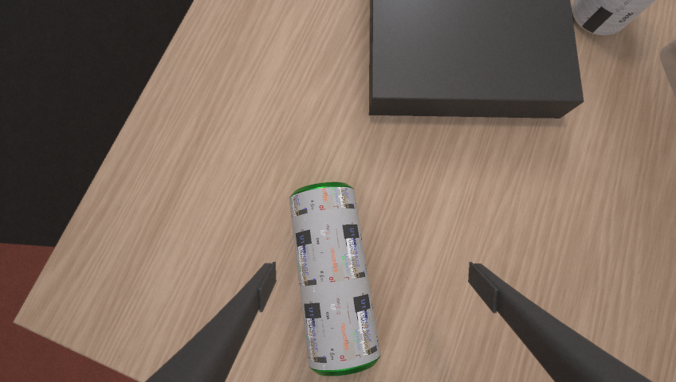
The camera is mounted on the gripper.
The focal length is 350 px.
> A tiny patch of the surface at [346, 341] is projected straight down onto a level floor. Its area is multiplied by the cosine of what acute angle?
8 degrees
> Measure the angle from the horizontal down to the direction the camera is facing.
78 degrees
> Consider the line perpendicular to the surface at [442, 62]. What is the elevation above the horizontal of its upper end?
90 degrees
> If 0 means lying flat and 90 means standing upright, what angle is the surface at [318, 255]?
17 degrees
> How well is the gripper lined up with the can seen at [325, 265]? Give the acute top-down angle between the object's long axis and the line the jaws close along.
82 degrees
